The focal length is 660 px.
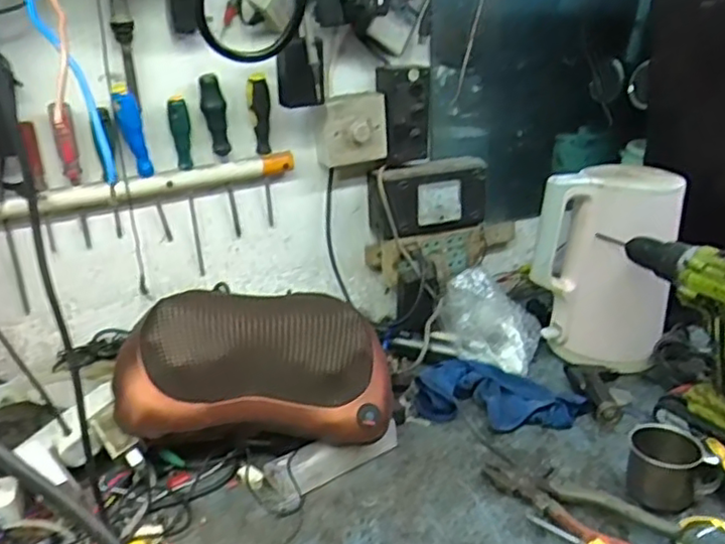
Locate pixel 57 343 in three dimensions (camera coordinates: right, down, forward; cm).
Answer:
(-38.1, 8.9, 82.6)

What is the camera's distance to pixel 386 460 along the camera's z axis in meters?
0.76

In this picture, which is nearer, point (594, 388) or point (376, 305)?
point (594, 388)

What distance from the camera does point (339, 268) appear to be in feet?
3.28

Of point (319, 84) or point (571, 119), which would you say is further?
point (571, 119)

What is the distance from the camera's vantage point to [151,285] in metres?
0.86

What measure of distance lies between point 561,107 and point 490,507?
2.438ft

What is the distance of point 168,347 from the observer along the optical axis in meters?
0.69

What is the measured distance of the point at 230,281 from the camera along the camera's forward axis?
3.005 feet

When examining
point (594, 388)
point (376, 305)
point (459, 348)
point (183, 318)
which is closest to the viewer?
point (183, 318)

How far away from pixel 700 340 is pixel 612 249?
0.652ft

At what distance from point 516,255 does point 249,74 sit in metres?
0.56

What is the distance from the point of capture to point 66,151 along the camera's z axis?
0.75 meters

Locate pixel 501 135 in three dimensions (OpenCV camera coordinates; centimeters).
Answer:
(22.0, -21.6, 104.5)

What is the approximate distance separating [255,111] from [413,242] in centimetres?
28.4

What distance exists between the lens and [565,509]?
661 mm

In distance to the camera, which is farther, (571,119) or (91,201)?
(571,119)

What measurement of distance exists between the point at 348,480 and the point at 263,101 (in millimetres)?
467

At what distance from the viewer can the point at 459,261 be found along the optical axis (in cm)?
101.1

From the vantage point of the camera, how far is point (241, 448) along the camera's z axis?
2.480 feet

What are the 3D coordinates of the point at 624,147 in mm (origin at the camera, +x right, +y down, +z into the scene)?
(448, -213, 1131)

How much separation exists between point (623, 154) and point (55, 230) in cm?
89.6

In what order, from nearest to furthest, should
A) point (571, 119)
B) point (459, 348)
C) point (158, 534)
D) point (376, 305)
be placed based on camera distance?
point (158, 534)
point (459, 348)
point (376, 305)
point (571, 119)
